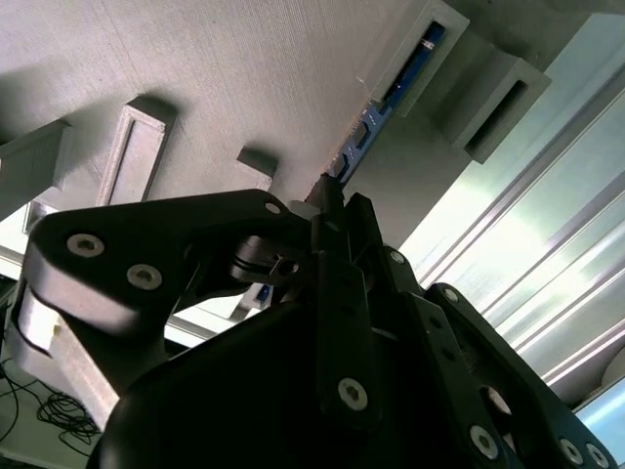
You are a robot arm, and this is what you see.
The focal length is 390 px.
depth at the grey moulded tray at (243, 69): 15 centimeters
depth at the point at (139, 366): 7 centimeters
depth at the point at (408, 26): 13 centimeters
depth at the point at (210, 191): 18 centimeters
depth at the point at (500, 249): 20 centimeters
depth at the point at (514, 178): 18 centimeters
